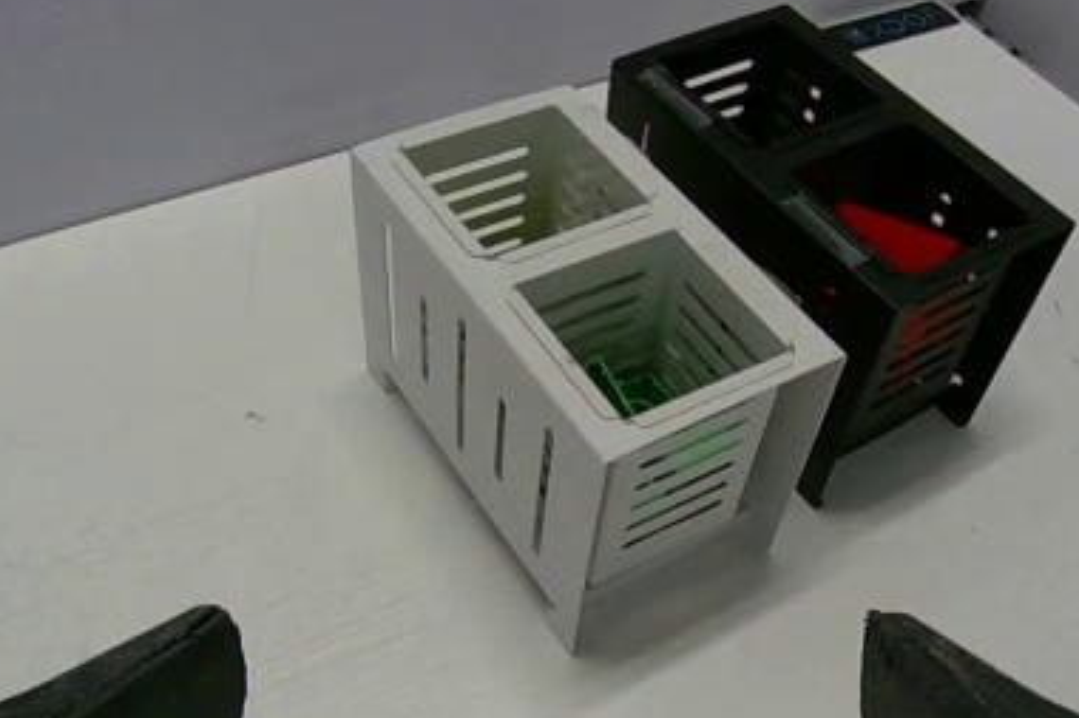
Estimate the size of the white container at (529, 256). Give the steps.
True size ≈ 21.5 cm
Edge pixels: (438, 122), (728, 536)
Size in the image = √((728 - 438)² + (536 - 122)²) = 505 px
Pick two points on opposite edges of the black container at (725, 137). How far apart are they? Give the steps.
True size ≈ 22.1 cm
Edge pixels: (761, 13), (967, 418)
Size in the image = √((967 - 761)² + (418 - 13)²) = 454 px
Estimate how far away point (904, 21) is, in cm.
79.7
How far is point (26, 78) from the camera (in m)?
0.53
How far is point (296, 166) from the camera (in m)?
0.64
